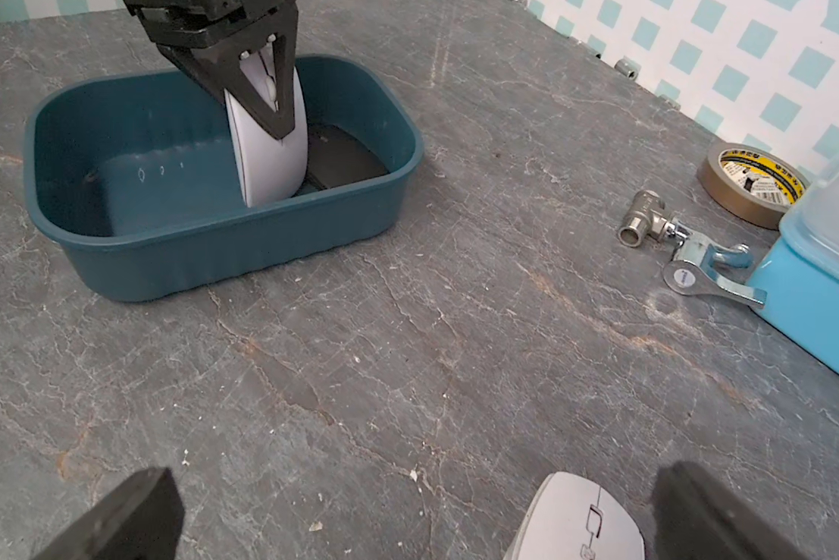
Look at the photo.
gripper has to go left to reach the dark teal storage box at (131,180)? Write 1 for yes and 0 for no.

1

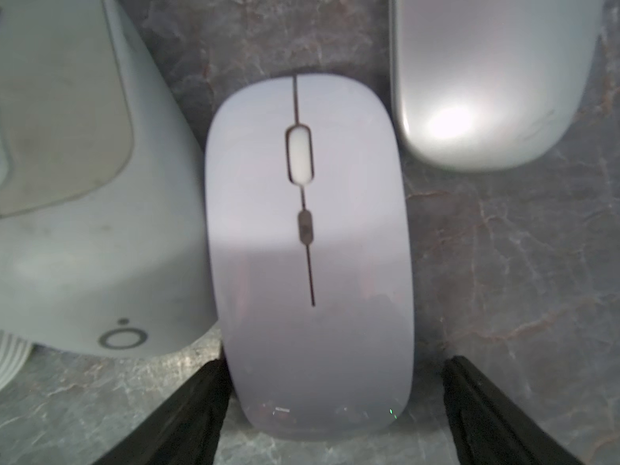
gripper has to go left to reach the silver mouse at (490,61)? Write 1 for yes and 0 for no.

0

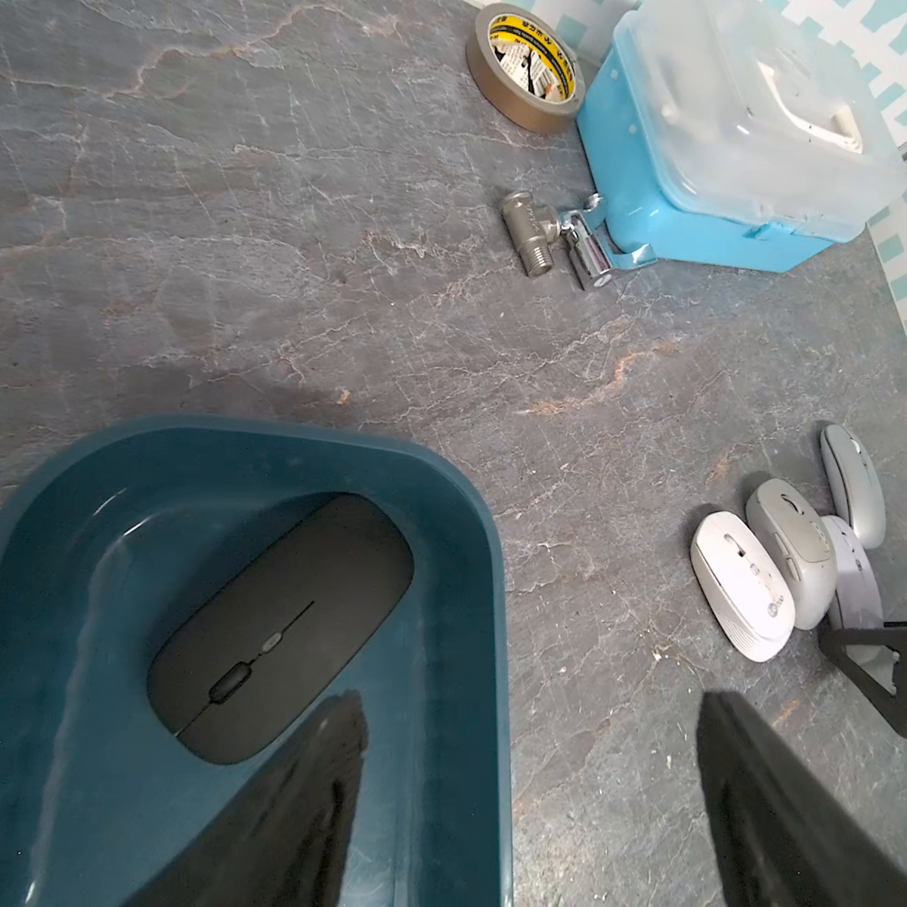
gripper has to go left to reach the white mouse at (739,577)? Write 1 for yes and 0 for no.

0

